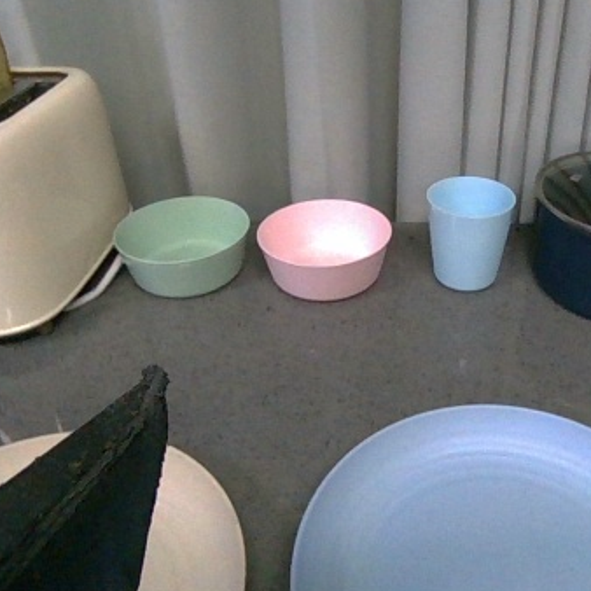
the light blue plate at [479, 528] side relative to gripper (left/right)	Right
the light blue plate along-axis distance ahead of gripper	188 millimeters
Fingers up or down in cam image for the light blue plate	Down
